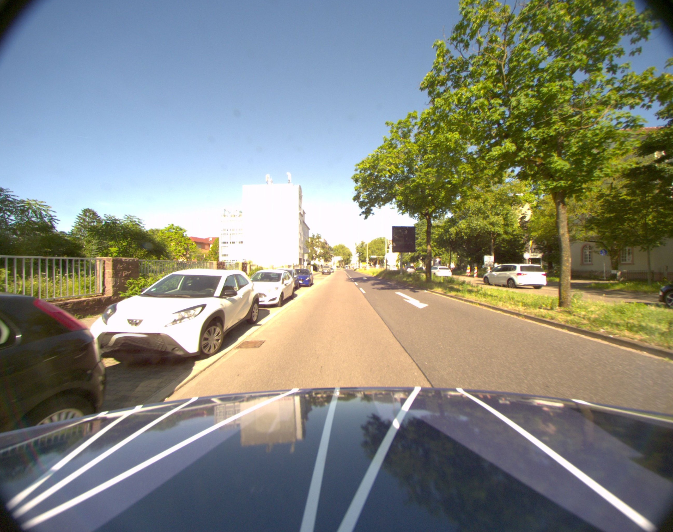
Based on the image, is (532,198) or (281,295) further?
(532,198)

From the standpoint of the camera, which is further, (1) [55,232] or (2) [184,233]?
(2) [184,233]

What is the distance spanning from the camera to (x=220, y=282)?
522 cm

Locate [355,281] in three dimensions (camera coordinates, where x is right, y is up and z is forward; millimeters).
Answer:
(2022, -1607, 25170)

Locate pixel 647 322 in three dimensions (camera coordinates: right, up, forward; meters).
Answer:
(6.93, -1.25, 5.23)

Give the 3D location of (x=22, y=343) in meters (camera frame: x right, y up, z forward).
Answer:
(-2.32, -0.57, 1.76)

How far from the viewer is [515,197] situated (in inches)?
1260

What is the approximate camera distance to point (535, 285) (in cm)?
1399

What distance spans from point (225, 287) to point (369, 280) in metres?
21.0

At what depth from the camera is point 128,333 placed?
3.48 metres

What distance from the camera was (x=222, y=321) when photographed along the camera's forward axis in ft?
15.4

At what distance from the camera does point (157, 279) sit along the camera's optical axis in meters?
9.67

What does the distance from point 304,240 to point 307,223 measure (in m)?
14.1

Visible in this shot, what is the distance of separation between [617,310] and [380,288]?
11.1 meters

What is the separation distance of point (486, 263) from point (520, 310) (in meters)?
30.2

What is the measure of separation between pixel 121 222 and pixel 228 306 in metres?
19.6

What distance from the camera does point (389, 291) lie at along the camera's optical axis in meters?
14.4

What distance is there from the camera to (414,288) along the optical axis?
1555 cm

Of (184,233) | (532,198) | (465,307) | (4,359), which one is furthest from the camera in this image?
(184,233)

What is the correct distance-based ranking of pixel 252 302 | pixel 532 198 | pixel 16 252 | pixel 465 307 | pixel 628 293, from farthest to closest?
1. pixel 532 198
2. pixel 628 293
3. pixel 16 252
4. pixel 465 307
5. pixel 252 302

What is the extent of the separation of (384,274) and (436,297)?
53.5 feet

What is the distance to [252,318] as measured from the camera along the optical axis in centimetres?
653

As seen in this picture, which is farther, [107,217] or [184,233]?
[184,233]
